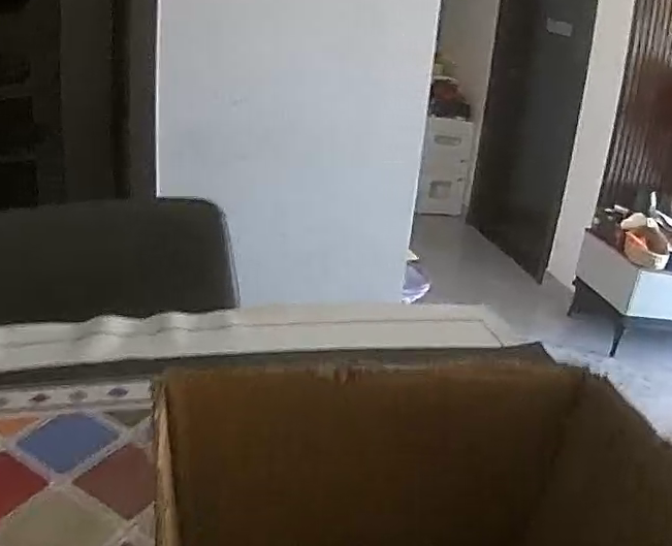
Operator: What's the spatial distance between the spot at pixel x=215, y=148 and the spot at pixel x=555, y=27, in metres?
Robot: 2.465
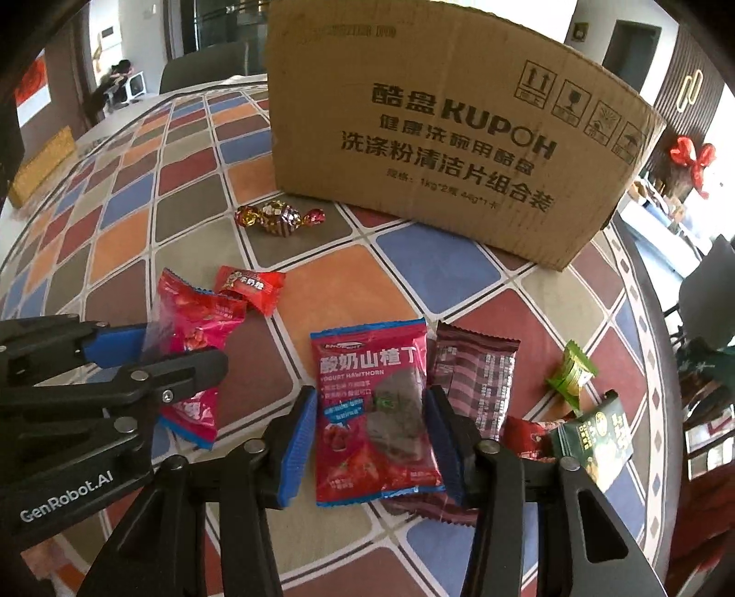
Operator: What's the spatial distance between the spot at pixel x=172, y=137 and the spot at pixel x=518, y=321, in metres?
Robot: 0.472
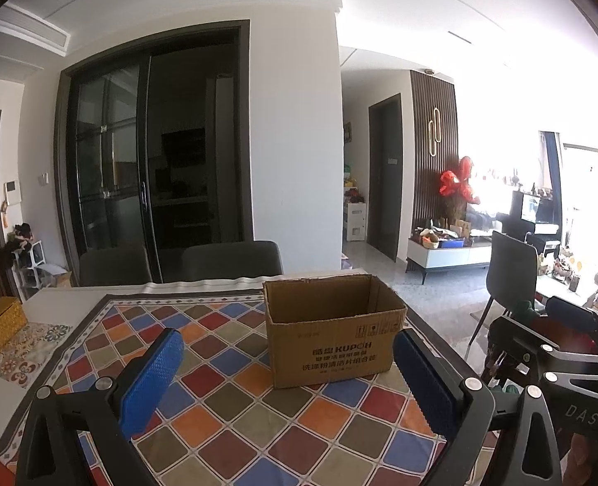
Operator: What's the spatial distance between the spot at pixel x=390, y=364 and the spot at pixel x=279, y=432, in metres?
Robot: 0.242
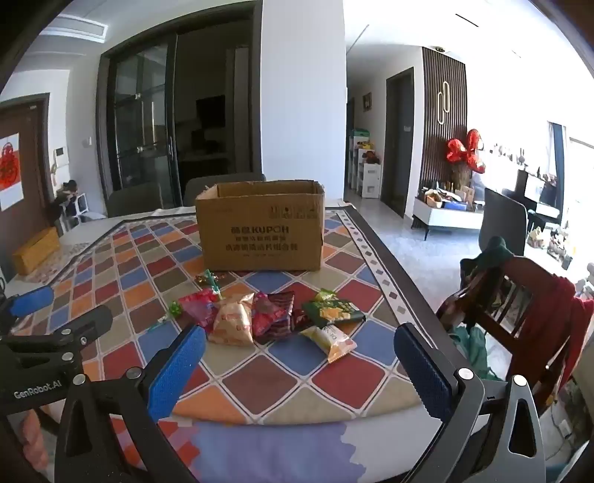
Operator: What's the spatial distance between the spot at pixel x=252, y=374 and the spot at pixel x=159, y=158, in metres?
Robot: 1.945
